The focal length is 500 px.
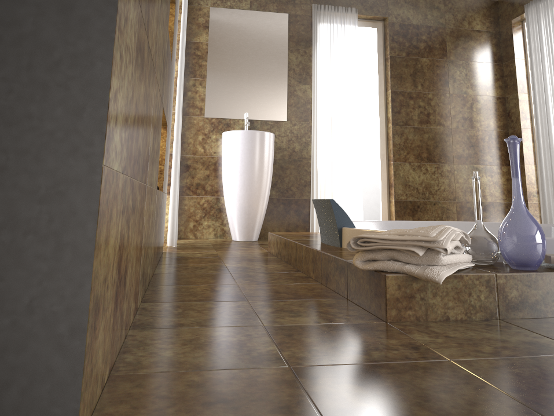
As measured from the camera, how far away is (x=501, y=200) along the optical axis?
505 centimetres

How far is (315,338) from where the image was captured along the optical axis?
50.2 inches

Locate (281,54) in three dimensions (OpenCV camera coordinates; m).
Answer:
(0.04, -1.45, 4.63)

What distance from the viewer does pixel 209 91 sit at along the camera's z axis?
14.8 ft

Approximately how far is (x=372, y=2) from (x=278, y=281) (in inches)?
145

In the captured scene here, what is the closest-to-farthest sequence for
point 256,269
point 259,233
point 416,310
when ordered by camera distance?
point 416,310 → point 256,269 → point 259,233

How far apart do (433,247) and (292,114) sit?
339 cm

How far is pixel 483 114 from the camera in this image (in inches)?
198

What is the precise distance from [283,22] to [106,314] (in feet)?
13.9

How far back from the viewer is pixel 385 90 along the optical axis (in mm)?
4959

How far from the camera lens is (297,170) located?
468 cm

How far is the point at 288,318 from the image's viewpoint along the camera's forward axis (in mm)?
1476

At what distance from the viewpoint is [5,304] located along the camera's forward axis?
2.31ft

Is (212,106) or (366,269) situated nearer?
(366,269)

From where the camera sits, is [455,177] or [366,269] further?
[455,177]

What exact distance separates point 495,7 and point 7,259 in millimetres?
5579

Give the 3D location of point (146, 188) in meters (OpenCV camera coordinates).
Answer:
(-0.40, -0.06, 1.56)

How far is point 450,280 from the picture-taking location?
4.87ft

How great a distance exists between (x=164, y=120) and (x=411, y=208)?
9.92 ft

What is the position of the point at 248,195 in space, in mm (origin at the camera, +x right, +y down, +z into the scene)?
(-237, -106, 4187)

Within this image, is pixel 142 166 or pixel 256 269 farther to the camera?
pixel 256 269

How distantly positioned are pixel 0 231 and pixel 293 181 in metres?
4.02

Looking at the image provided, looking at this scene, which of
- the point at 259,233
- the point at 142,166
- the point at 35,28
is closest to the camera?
the point at 35,28
